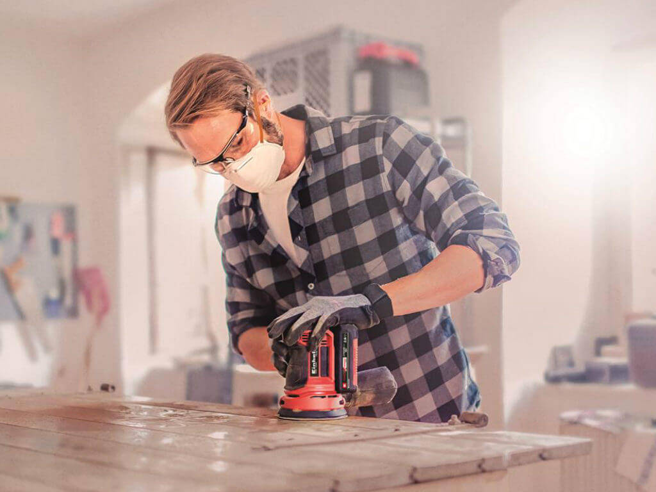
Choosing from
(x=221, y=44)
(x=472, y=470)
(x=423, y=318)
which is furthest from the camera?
(x=221, y=44)

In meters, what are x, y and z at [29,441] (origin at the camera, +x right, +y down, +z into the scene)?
(-0.48, 0.32, 1.33)

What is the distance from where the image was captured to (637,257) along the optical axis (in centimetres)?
335

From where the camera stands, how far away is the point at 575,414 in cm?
312

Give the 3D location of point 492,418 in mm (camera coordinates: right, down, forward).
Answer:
(640, 670, 3180)

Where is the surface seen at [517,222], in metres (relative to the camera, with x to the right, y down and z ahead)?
(0.77, -0.09, 3.30)

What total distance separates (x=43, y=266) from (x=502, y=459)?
13.7 ft

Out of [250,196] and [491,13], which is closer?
[250,196]

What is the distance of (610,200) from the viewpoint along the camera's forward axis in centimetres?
345

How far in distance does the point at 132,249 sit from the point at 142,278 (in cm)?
19

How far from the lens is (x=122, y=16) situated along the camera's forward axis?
4738mm

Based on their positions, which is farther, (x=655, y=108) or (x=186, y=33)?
(x=186, y=33)

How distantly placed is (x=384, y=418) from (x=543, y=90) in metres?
2.12

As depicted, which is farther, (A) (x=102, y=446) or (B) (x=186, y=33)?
(B) (x=186, y=33)

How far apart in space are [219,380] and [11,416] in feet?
9.59

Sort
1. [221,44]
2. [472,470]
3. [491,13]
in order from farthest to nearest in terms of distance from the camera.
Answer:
[221,44] > [491,13] > [472,470]

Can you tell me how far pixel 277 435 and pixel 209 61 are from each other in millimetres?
783

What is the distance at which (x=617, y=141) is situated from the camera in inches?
134

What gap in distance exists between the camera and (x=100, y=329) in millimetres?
4988

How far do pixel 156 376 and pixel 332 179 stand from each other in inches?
136

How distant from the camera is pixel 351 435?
4.20 ft

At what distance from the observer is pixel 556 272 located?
11.1 ft

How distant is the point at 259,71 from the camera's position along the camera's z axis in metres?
3.82
